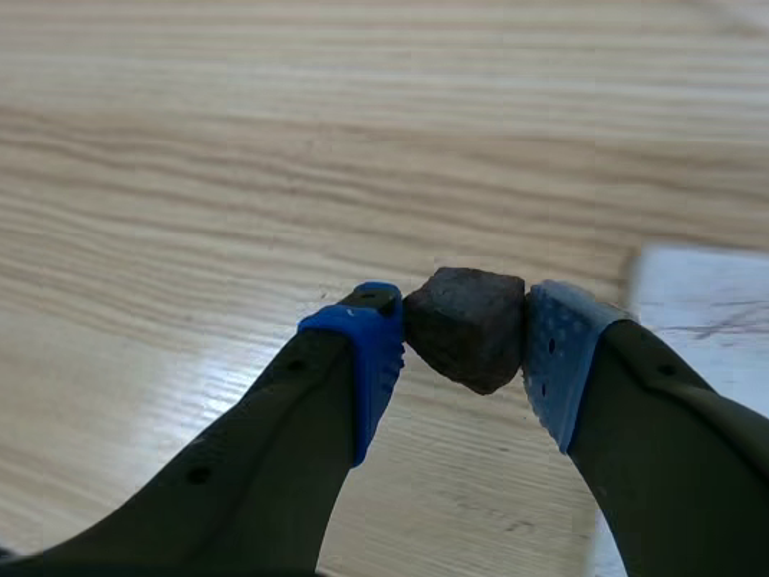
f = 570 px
From the camera, how far is the streak plate at (758, 340)? A rough figure will do. Answer: 12cm
The mineral at (466, 324) width? A rough figure will do. Answer: 3cm
How far is the streak plate at (758, 340) away from the mineral at (466, 324)? A rough figure will do. Answer: 6cm
